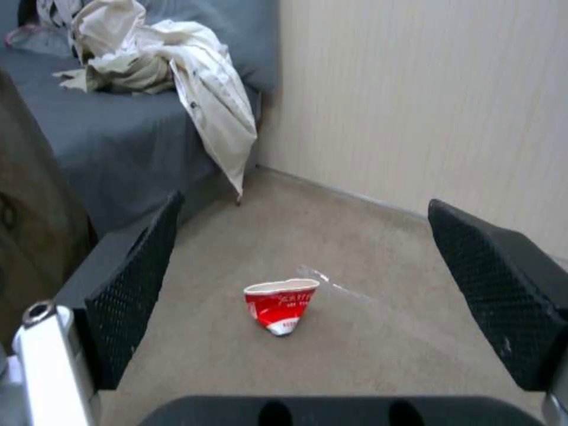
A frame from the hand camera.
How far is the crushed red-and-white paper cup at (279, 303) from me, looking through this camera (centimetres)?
60.7 centimetres

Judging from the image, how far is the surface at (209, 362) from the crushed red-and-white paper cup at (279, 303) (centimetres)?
16.1 centimetres

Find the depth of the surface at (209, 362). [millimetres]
564 millimetres

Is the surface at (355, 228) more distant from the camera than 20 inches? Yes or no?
yes

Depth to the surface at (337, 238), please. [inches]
35.3 inches

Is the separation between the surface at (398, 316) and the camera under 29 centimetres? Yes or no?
no

